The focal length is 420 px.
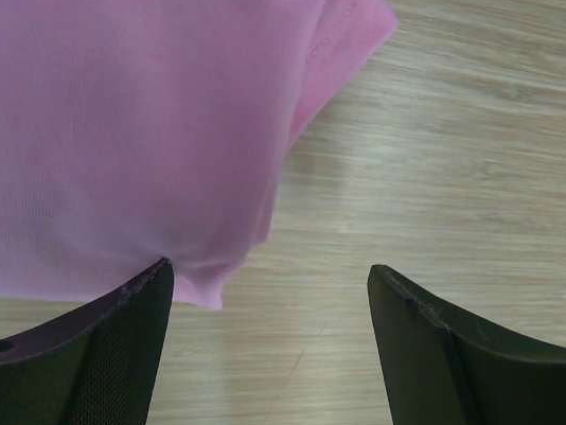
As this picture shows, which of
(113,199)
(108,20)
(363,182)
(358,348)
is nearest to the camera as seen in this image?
(108,20)

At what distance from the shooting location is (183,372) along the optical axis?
0.223 metres

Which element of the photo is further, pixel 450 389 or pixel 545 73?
pixel 545 73

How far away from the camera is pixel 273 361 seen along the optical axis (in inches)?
9.13

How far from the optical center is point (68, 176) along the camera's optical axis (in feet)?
0.454

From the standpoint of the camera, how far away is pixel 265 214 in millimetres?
166

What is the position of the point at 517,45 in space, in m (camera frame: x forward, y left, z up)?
(0.152, -0.086, 0.061)

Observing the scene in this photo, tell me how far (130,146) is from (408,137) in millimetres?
105

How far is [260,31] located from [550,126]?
0.429 ft

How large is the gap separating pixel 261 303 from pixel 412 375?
109 mm

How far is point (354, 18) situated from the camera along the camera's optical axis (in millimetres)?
133

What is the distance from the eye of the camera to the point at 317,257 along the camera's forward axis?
0.635 ft

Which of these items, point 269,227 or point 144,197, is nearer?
point 144,197

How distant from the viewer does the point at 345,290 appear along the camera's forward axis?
0.209 metres

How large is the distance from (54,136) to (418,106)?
128mm

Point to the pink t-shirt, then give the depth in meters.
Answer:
(123,110), 0.132 meters

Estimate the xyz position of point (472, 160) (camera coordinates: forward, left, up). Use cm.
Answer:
(17.8, -8.1, 2.2)

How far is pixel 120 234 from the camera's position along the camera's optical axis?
15.2 cm
